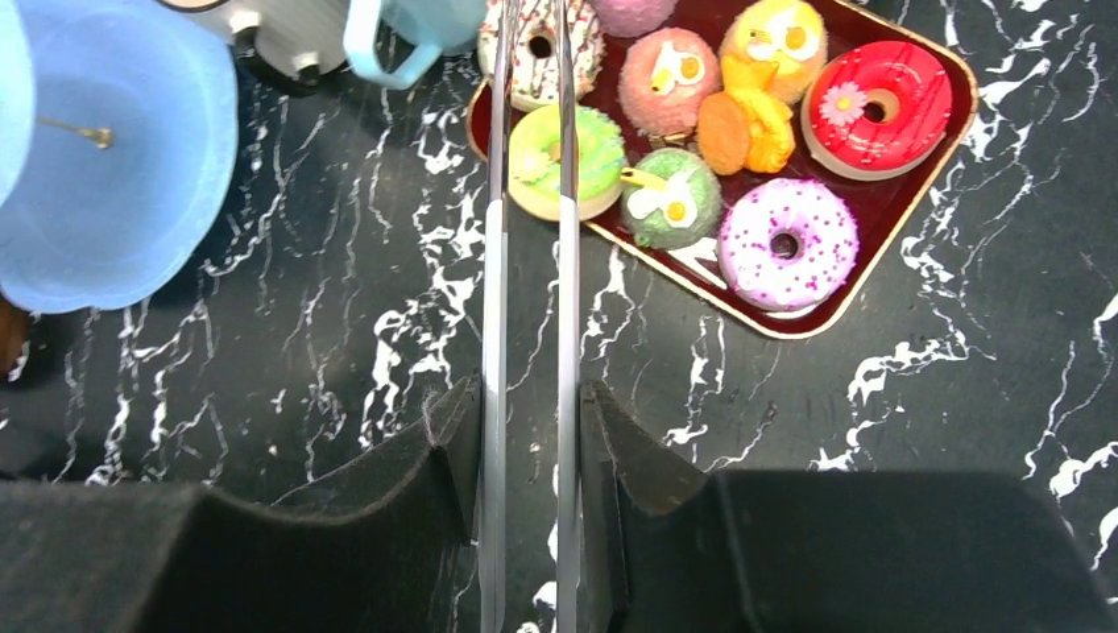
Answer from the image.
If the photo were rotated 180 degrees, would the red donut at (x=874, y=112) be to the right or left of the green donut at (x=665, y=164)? left
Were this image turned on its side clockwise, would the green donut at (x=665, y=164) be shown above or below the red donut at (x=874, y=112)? above
